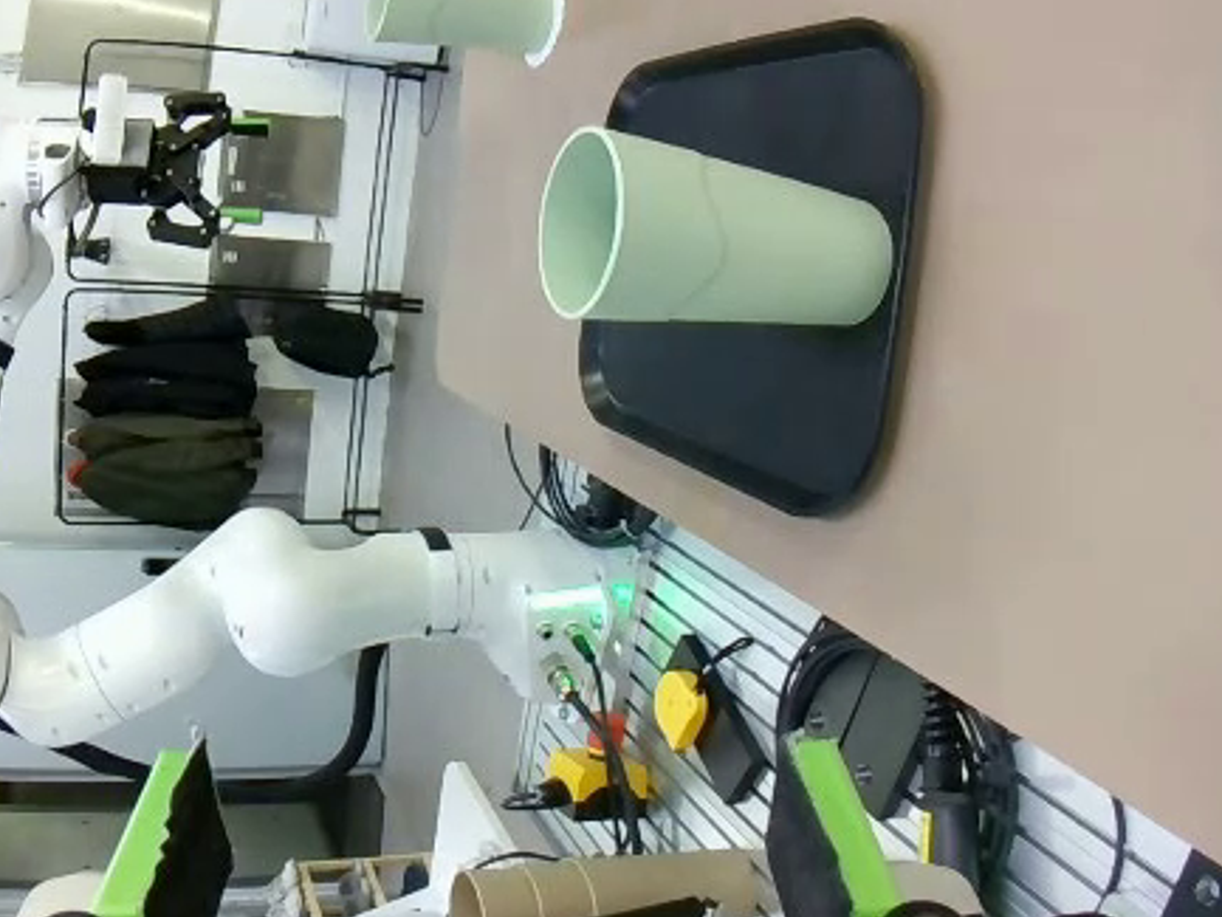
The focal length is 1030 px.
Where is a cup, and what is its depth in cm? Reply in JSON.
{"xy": [656, 235], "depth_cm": 41.5}
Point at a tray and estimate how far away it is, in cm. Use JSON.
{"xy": [769, 407], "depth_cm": 57.3}
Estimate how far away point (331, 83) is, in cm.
416.0
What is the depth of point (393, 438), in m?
4.519
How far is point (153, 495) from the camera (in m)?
4.040
